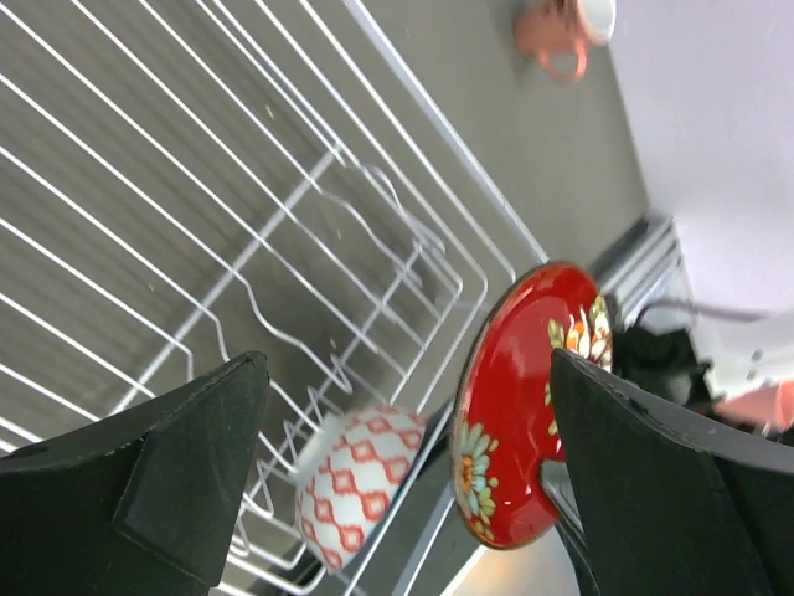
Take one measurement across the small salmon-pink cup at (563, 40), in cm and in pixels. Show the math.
True size: about 9.9 cm
Edges: (515, 40), (608, 40)
Apparent size = 608 - 515 = 93 px
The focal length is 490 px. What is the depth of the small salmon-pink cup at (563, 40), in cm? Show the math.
Distance from the camera = focal length * true size / apparent size = 490 * 9.9 / 93 = 52.2 cm
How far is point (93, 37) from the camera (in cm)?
29.4
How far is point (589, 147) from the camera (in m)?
0.630
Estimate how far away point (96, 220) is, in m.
0.294
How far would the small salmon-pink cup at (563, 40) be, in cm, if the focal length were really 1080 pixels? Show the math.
Distance from the camera = focal length * true size / apparent size = 1080 * 9.9 / 93 = 115.0 cm
